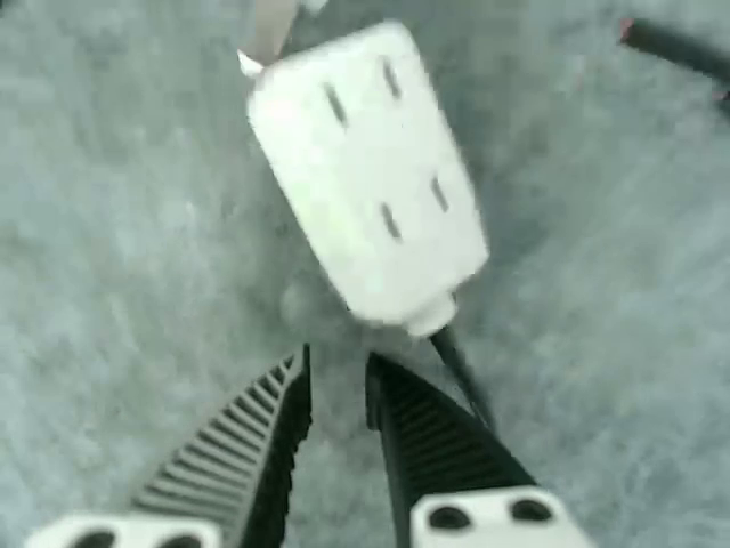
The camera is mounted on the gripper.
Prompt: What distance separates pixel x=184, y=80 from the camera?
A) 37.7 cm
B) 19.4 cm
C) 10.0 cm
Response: C

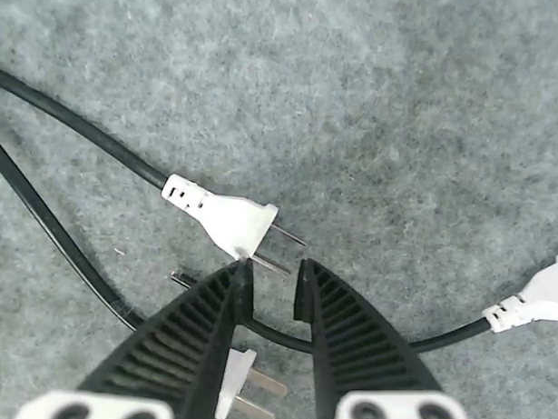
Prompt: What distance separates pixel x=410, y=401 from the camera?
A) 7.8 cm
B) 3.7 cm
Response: A

